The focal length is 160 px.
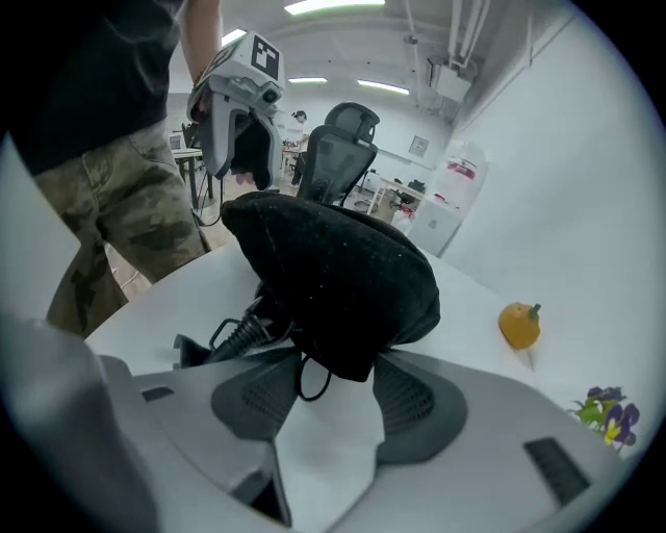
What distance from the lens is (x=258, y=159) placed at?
0.535 feet

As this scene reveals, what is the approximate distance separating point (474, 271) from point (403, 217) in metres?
1.662

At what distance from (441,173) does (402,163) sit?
4.798 meters

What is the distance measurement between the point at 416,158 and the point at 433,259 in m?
5.850

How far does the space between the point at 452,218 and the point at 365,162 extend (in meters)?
0.706

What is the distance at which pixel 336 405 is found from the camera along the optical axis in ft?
0.336

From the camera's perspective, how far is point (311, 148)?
22.90 inches

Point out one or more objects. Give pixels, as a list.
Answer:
- ribbed sleeve (244, 334)

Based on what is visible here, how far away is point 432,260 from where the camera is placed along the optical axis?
0.354m

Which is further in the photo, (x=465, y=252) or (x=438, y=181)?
(x=438, y=181)

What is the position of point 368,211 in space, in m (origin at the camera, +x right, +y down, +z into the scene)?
(0.714, -1.217, 3.129)

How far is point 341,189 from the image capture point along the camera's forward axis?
3.274ft

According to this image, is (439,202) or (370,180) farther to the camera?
(370,180)

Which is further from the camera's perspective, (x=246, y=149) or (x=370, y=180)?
(x=370, y=180)

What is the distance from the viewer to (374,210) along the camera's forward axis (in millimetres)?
3474

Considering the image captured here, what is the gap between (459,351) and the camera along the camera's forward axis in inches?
6.52

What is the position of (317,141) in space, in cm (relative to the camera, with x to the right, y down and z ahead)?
(-7.3, -55.4, 55.8)

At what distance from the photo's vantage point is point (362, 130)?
62.8 centimetres
